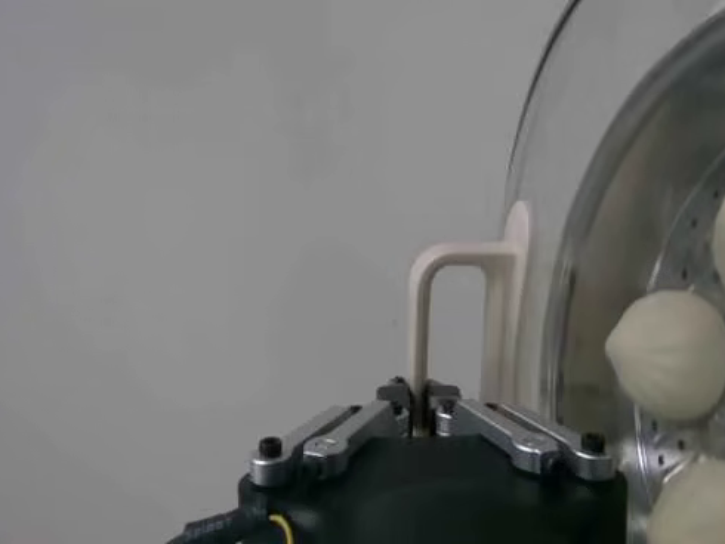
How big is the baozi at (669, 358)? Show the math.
Real size ≈ 7.1 cm
Opposite edges: (638, 404), (708, 303)
Size in pixels = √((708 − 638)² + (404 − 303)²) = 123 px
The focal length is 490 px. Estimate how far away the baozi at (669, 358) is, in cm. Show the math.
Depth = focal length × real size ÷ size in pixels = 490 × 7.1 ÷ 123 = 28.3 cm
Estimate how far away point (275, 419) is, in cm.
57.3
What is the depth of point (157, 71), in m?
0.508
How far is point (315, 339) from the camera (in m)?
0.558
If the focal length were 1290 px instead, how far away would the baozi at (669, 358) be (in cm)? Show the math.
Depth = focal length × real size ÷ size in pixels = 1290 × 7.1 ÷ 123 = 74.5 cm
